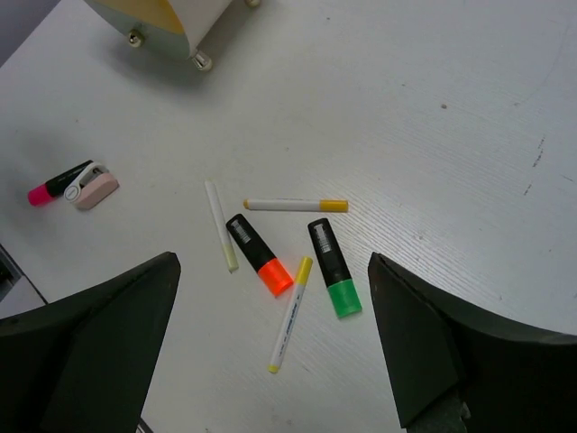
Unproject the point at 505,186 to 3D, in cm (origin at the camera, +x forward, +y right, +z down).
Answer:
(36.0, 22.3, -3.7)

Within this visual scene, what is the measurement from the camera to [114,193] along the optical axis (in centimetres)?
48.5

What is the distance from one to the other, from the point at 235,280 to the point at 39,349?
13.36 inches

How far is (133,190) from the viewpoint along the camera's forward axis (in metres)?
0.478

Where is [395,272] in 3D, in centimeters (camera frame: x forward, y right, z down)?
(12.0, 3.6, 1.7)

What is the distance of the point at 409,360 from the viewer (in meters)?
0.103

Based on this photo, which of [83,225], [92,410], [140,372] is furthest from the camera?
[83,225]

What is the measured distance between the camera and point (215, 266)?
1.359 feet

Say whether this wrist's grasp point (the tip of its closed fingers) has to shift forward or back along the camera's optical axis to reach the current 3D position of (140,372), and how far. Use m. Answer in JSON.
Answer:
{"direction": "back", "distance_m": 0.038}

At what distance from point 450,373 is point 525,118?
0.397 m

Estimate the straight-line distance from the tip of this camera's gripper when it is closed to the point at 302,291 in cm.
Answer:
23.7

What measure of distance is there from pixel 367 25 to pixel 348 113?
13.4 cm

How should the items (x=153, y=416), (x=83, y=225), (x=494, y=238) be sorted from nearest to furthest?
(x=494, y=238) < (x=153, y=416) < (x=83, y=225)

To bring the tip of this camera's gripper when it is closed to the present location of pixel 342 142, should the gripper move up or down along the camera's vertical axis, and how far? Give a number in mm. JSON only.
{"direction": "up", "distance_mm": 111}

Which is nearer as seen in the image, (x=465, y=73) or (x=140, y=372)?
(x=140, y=372)

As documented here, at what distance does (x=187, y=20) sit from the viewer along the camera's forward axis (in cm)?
40.8

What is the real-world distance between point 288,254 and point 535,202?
10.16 inches

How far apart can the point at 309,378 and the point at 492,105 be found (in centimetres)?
35.4

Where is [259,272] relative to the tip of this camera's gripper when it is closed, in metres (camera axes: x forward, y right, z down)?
(0.237, -0.026, 0.039)

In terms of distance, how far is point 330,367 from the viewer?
35.0 cm

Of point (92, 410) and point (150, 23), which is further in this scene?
point (150, 23)

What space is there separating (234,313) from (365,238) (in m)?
0.165

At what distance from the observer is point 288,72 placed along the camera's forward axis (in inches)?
18.62

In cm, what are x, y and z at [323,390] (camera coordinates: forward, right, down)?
(34.5, 3.4, 16.5)

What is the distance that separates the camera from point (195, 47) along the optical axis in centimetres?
45.6

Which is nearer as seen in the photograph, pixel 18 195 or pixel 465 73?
pixel 465 73

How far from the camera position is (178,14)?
0.389 meters
